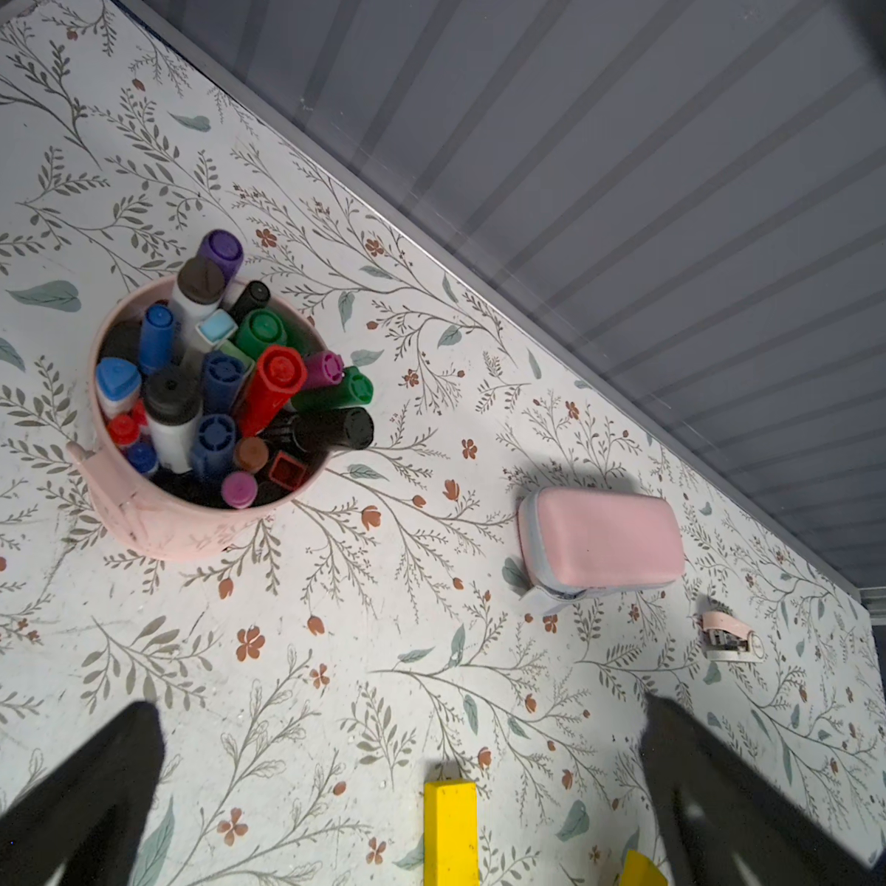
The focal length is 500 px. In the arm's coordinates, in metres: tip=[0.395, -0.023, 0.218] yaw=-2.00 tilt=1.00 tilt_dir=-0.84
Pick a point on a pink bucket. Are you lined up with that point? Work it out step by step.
Pink bucket: at (150, 509)
Going straight down, the gripper lands at: (191, 695)
Error right in the image ≈ -0.041 m
Error up in the image ≈ 0.060 m
Image right, in the arm's axes = (cos(yaw), sin(yaw)) = (cos(-2.00), sin(-2.00)) = (-0.416, -0.909)
Image up, in the arm's axes = (-sin(yaw), cos(yaw)) = (0.909, -0.416)
Move = error right * image right + error up * image up = -0.041 * (-0.416, -0.909) + 0.060 * (0.909, -0.416) = (0.072, 0.012) m
Goal = tip + move = (0.395, -0.023) + (0.072, 0.012) = (0.467, -0.011) m
Length of the move = sqrt(0.072^2 + 0.012^2) = 0.073 m
Lined up (within 0.02 m)? 0.073 >= 0.02, so no
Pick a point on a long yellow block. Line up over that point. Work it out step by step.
Long yellow block: at (450, 798)
Going straight down, the gripper lands at: (191, 695)
Error right in the image ≈ 0.148 m
Error up in the image ≈ -0.052 m
Image right, in the arm's axes = (cos(yaw), sin(yaw)) = (cos(-2.00), sin(-2.00)) = (-0.416, -0.909)
Image up, in the arm's axes = (-sin(yaw), cos(yaw)) = (0.909, -0.416)
Move = error right * image right + error up * image up = 0.148 * (-0.416, -0.909) + (-0.052) * (0.909, -0.416) = (-0.109, -0.113) m
Goal = tip + move = (0.395, -0.023) + (-0.109, -0.113) = (0.286, -0.136) m
Length of the move = sqrt((-0.109)^2 + (-0.113)^2) = 0.157 m
Lined up already (within 0.02 m)? 0.157 >= 0.02, so no
